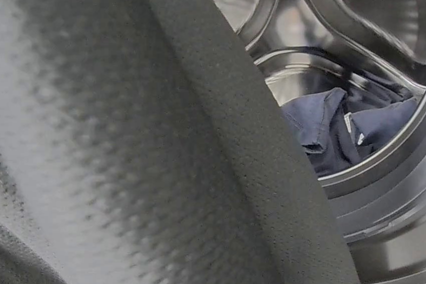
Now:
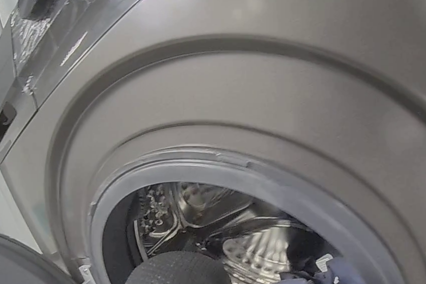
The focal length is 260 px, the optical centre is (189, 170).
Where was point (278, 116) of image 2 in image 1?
out of view
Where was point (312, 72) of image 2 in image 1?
out of view
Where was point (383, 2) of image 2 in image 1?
out of view
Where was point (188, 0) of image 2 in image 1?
out of view
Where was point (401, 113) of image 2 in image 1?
out of view
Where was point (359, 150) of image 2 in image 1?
out of view
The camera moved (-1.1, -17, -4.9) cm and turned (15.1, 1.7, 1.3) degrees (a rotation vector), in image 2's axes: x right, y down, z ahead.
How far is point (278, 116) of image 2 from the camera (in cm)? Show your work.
Match in image 1: out of view, so can't triangulate
Depth by eye ≈ 13.7 cm
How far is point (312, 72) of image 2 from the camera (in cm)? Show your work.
Match in image 1: out of view, so can't triangulate
Depth by eye ≈ 11.6 cm
